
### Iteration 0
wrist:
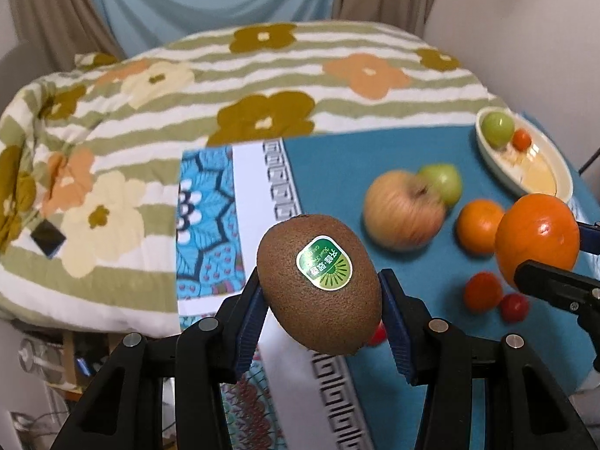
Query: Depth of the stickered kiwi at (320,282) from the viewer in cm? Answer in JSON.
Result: {"result_cm": 9.3}

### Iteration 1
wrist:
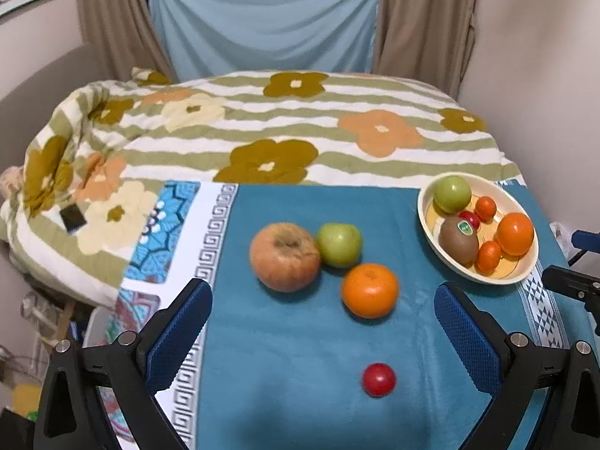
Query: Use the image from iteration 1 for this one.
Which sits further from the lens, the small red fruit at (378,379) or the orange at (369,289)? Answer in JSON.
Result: {"result": "orange"}
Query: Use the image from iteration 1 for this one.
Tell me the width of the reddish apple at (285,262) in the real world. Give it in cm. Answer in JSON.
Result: {"result_cm": 6.8}
